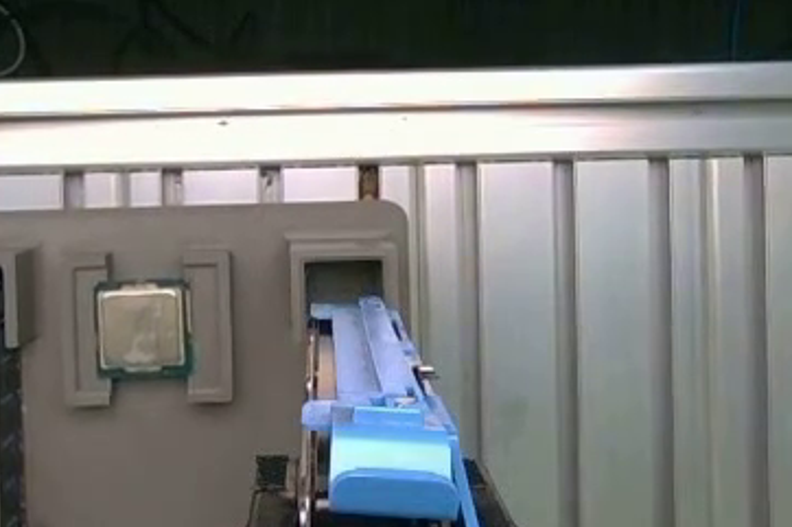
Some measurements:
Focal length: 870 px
Question: Can you measure the grey tray at pixel (14, 241) to the ribbed metal table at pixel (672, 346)?
1. 13 cm 2. 27 cm
Answer: 2

Question: Across, is the processor bigger than 8.8 cm?
1. Yes 2. No
Answer: 2

